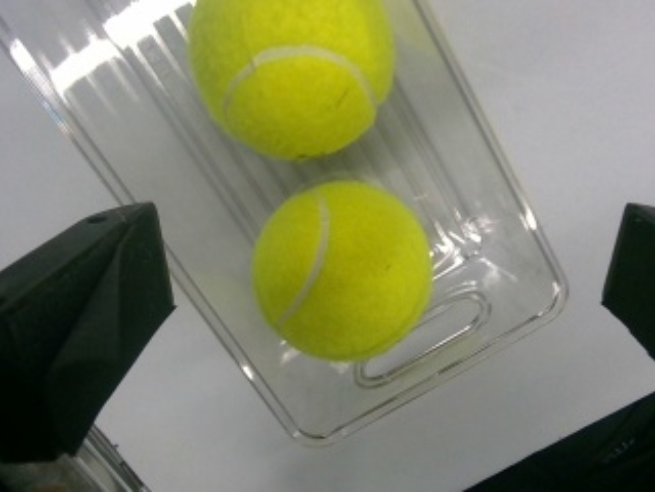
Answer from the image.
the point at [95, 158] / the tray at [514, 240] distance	189 millimetres
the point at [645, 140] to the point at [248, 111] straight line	177 millimetres
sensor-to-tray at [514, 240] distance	202 millimetres
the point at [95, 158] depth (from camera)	197 millimetres
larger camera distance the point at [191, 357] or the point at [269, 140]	the point at [191, 357]
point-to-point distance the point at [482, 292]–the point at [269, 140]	126 millimetres
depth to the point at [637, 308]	82 millimetres
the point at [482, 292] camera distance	208 millimetres
